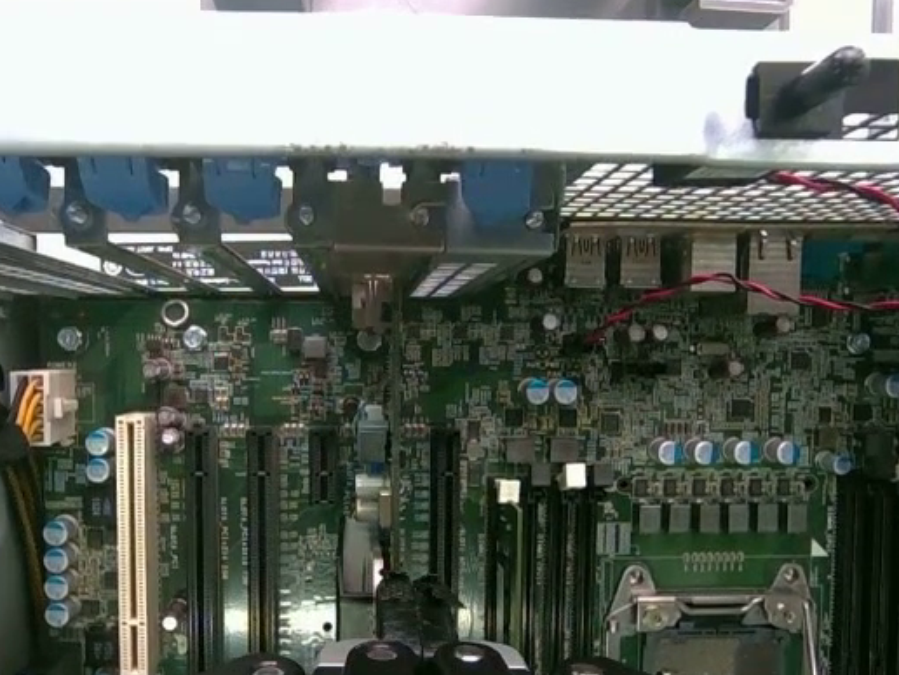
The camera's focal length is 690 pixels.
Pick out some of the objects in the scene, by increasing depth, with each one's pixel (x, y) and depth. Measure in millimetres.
- blue plastic clip: [495, 194]; 108 mm
- blue plastic clip: [243, 189]; 109 mm
- blue plastic clip: [133, 189]; 109 mm
- white power connector: [58, 388]; 214 mm
- blue capacitor: [58, 614]; 225 mm
- blue capacitor: [63, 529]; 225 mm
- blue capacitor: [535, 391]; 229 mm
- blue capacitor: [565, 391]; 229 mm
- black memory slot: [201, 450]; 230 mm
- black memory slot: [323, 442]; 231 mm
- black memory slot: [263, 484]; 232 mm
- black memory slot: [445, 443]; 232 mm

